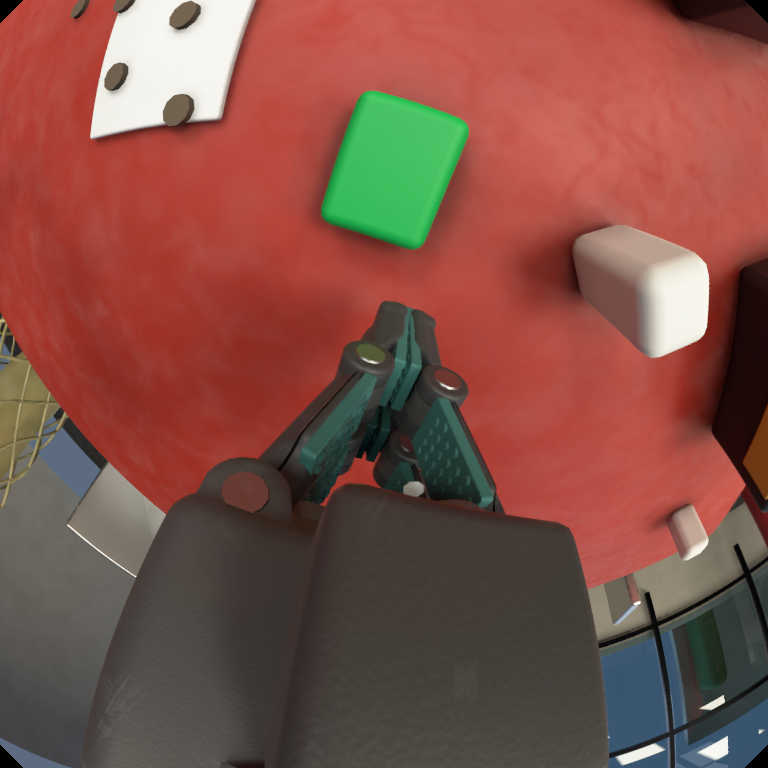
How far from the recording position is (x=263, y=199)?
169mm

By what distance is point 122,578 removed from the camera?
9.141ft

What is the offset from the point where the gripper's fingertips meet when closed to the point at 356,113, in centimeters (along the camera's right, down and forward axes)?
(-1.5, -12.8, -2.0)

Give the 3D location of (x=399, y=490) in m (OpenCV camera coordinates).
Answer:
(0.005, 0.036, 0.103)

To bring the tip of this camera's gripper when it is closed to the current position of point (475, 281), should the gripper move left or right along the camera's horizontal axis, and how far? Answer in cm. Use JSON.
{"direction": "right", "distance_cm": 5.7}

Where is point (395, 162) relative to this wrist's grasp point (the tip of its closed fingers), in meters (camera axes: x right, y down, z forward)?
(0.004, -0.104, -0.006)

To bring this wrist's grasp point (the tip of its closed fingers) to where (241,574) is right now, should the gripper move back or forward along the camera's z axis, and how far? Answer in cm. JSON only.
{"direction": "back", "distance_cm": 10.1}

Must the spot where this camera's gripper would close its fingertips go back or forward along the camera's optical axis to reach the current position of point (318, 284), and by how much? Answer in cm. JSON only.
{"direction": "forward", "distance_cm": 6.6}

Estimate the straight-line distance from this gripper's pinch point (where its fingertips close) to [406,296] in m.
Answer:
0.09

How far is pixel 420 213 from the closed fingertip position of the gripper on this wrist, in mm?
83

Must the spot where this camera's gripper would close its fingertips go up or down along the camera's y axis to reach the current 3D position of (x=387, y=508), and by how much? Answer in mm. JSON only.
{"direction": "down", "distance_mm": 17}

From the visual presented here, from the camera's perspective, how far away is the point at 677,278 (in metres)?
0.09

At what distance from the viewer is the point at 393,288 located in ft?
0.66

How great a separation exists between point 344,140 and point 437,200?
0.06 meters

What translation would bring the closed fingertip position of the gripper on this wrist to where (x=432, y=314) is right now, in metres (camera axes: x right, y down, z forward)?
(0.031, -0.042, 0.073)

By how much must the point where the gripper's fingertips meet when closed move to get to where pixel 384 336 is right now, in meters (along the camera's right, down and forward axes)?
(-0.002, -0.011, -0.031)

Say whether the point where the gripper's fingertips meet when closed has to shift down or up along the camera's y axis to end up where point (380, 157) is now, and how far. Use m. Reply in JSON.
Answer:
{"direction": "up", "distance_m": 0.106}

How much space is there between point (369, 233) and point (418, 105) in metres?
0.07

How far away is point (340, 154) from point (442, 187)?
0.06 metres

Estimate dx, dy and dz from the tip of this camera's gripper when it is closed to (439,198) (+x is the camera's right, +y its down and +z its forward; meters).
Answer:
(0.026, -0.089, 0.005)
